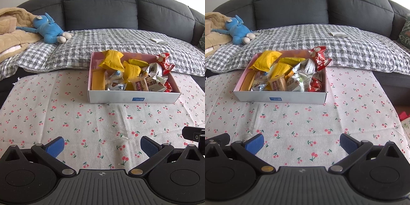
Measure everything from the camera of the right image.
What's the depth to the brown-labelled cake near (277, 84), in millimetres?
Roughly 281mm from the viewpoint.
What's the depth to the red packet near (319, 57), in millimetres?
Roughly 309mm from the viewpoint.
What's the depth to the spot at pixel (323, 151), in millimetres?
Roughly 218mm from the viewpoint.
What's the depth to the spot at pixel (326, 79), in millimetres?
Roughly 291mm from the viewpoint.
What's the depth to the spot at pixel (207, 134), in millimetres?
Roughly 239mm from the viewpoint.
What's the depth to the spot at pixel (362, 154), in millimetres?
Roughly 67mm from the viewpoint.
